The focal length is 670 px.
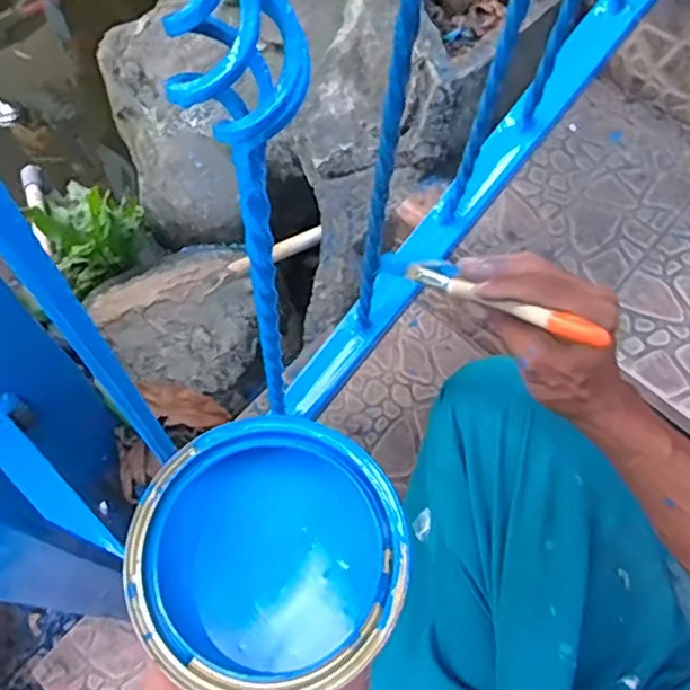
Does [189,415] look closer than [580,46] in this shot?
No

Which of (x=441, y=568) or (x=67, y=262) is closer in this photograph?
(x=441, y=568)

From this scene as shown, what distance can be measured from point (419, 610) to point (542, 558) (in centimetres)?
15.5

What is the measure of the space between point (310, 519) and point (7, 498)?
54.7 centimetres

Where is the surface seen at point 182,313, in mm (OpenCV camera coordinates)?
(-228, -43, 930)

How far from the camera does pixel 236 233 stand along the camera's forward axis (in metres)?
1.002

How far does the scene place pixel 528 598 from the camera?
0.550 metres

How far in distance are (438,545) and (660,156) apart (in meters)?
0.498

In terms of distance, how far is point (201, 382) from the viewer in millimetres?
975

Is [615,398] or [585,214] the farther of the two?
[585,214]

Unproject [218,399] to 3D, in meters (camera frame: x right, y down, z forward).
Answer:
(-0.189, 0.081, 0.989)

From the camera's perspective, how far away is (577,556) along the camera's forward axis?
0.563m

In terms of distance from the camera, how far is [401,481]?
2.447ft

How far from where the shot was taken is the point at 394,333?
822 mm

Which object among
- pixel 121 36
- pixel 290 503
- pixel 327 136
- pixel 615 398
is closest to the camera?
pixel 290 503

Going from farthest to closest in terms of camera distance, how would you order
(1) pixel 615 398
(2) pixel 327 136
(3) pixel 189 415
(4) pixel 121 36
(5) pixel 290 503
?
(4) pixel 121 36, (3) pixel 189 415, (2) pixel 327 136, (1) pixel 615 398, (5) pixel 290 503

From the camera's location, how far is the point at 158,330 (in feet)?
3.028

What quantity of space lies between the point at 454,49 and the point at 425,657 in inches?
25.44

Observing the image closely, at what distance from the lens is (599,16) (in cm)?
61.3

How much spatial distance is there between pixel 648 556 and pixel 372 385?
343mm

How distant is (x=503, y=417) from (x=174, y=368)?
0.522 meters

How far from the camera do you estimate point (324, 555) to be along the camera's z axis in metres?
0.282

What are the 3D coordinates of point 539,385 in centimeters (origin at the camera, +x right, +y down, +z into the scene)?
(13.7, 2.8, 46.9)
